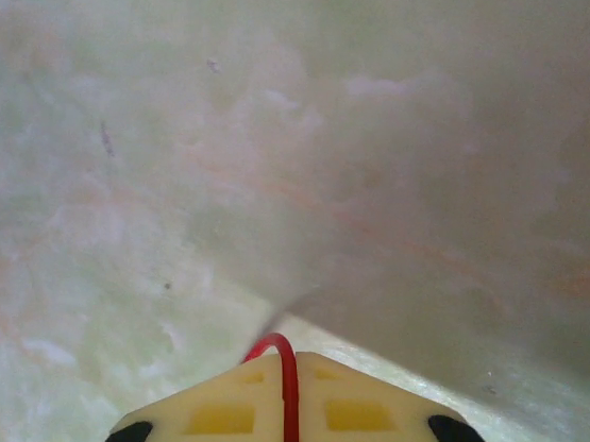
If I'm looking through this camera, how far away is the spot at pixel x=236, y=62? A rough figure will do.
11cm
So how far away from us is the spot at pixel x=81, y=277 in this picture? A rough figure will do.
14cm
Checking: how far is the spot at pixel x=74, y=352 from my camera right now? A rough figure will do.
15cm
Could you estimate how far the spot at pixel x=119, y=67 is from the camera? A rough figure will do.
12cm
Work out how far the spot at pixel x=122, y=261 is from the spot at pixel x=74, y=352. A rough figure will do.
5cm
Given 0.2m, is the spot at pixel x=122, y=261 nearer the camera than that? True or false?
true
